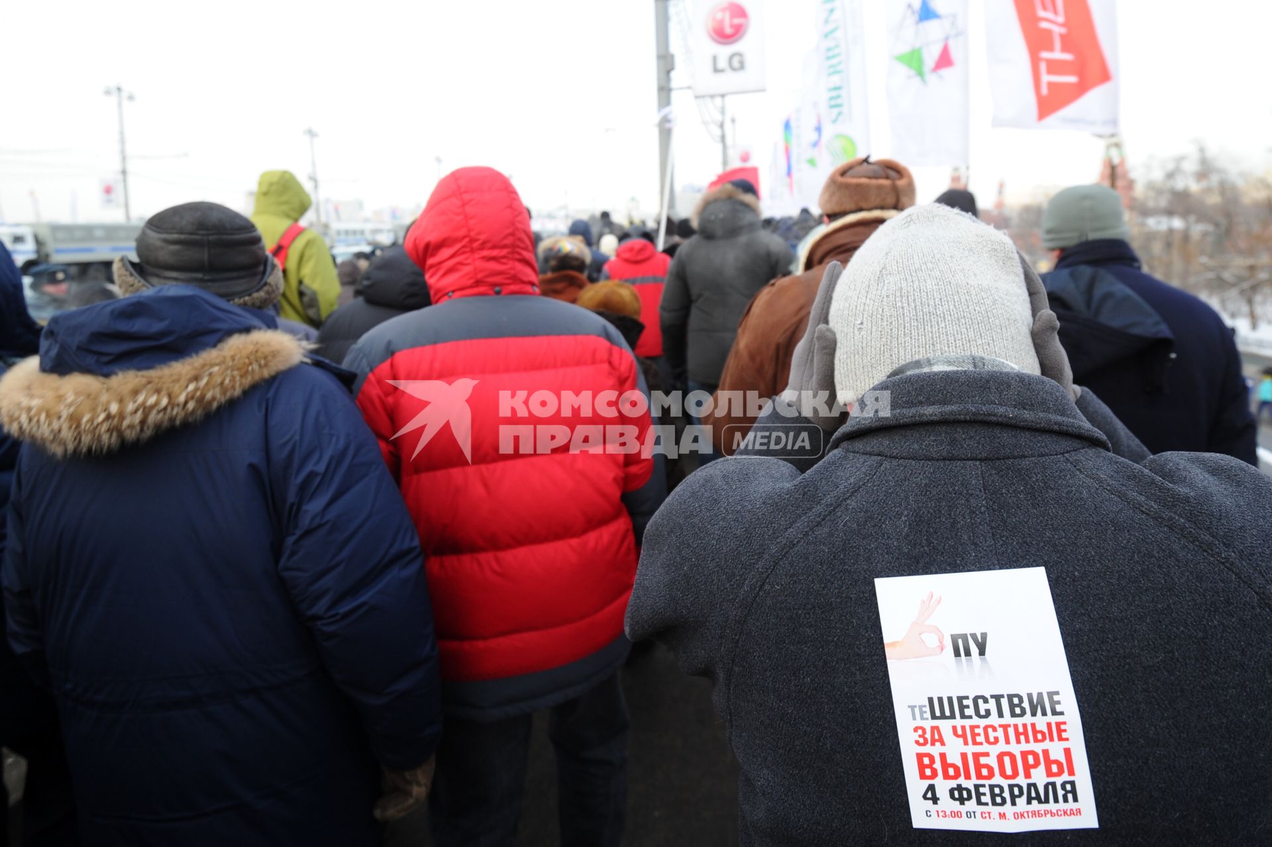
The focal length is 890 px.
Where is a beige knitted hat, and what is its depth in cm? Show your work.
Position in the image: (930, 298)
Edge pixels: (833, 328), (1019, 270)
Size in pixels = sqrt((1019 - 833)**2 + (328 - 270)**2) = 195 px
Physical size ~ 20.2 cm
Distance = focal length * physical size / size in pixels = 890 * 20.2 / 195 = 92.2 cm
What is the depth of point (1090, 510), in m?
0.757
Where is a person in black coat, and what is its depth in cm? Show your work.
Position in the image: (1141, 334)
Edge pixels: (1049, 204), (1251, 463)
Size in pixels = sqrt((1251 - 1049)**2 + (463 - 204)**2) = 328 px
Physical size ~ 64.7 cm
Distance = focal length * physical size / size in pixels = 890 * 64.7 / 328 = 175.6 cm
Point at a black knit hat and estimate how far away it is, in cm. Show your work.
Position in the image: (207, 253)
Edge pixels: (138, 236), (275, 272)
Size in pixels = sqrt((275 - 138)**2 + (272 - 236)**2) = 142 px
Physical size ~ 23.6 cm
Distance = focal length * physical size / size in pixels = 890 * 23.6 / 142 = 147.9 cm
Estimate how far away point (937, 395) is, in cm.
80.3
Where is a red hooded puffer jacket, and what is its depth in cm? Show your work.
Position in the image: (478, 469)
Edge pixels: (460, 172), (547, 702)
Size in pixels = sqrt((547 - 460)**2 + (702 - 172)**2) = 537 px
Physical size ~ 87.4 cm
Distance = focal length * physical size / size in pixels = 890 * 87.4 / 537 = 144.9 cm
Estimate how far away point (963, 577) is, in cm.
75.5
